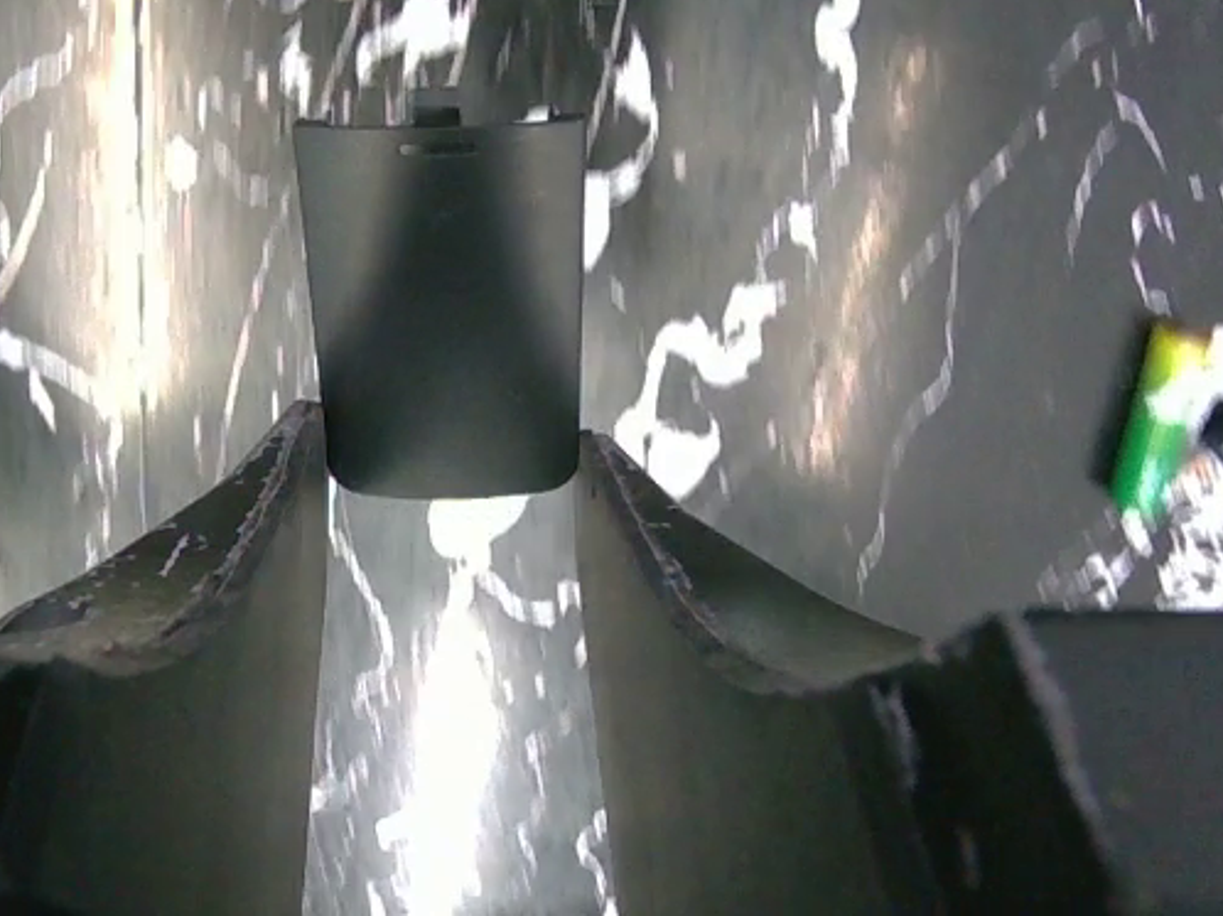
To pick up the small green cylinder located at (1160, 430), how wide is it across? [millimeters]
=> approx. 13 millimeters
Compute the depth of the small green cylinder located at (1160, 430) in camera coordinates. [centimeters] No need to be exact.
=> approx. 21 centimeters
